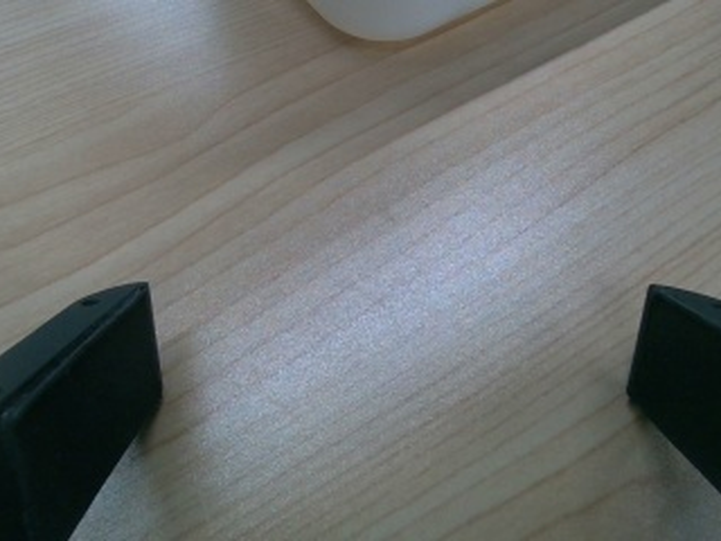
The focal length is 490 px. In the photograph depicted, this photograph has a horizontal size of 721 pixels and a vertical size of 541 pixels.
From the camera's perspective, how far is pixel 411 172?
0.122 meters

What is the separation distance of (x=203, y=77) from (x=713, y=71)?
14.2cm

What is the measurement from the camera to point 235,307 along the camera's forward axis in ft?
0.346

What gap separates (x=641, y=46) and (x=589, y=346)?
0.096 meters

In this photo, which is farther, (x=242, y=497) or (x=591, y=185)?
(x=591, y=185)

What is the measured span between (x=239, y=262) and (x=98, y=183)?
0.044 metres

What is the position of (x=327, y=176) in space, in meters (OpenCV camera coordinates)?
(-0.008, -0.023, 0.121)

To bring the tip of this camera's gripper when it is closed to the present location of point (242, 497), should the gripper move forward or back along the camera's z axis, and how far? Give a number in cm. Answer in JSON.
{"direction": "back", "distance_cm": 2.4}

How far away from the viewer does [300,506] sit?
0.292 feet

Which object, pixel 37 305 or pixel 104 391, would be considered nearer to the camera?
pixel 104 391

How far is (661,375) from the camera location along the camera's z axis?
0.254 ft

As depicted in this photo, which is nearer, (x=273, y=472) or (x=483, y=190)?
(x=273, y=472)

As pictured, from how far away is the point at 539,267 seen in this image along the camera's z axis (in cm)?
11.1

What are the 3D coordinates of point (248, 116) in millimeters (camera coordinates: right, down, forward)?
(-30, -41, 129)

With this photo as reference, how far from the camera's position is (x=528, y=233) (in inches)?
4.50

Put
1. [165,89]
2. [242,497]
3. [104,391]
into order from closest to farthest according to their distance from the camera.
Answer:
1. [104,391]
2. [242,497]
3. [165,89]

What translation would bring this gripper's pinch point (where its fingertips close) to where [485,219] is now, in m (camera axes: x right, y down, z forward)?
(0.022, -0.019, 0.002)

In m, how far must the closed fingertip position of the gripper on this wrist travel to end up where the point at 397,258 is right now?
0.011

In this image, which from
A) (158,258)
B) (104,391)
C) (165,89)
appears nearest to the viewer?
(104,391)

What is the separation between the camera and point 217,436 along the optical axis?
0.094 meters

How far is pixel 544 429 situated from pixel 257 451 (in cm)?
5.5

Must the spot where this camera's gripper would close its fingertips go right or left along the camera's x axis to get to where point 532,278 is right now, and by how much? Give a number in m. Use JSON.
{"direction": "right", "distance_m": 0.031}

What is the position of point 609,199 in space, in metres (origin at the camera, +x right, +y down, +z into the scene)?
(0.060, -0.017, 0.118)

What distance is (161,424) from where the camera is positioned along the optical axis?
9.5 centimetres

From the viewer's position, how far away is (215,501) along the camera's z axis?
89 mm

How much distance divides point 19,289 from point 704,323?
130 millimetres
